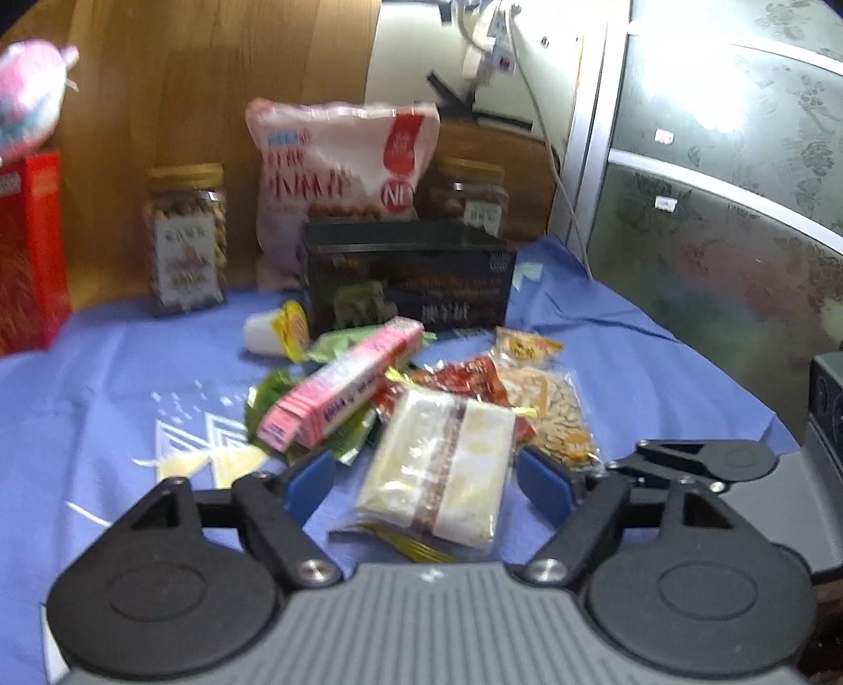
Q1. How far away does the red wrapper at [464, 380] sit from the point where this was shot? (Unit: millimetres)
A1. Somewhere near 256 mm.

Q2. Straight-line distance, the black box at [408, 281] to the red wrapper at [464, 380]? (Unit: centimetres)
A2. 12.9 cm

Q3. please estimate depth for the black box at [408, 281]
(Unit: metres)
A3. Roughly 0.345 m.

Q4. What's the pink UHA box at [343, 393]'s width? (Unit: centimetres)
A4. Maybe 3.1 cm.

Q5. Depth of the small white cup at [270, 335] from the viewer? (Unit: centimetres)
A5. That's 28.6 cm.

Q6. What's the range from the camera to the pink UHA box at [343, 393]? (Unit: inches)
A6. The camera is 8.4 in from the pink UHA box at [343, 393].

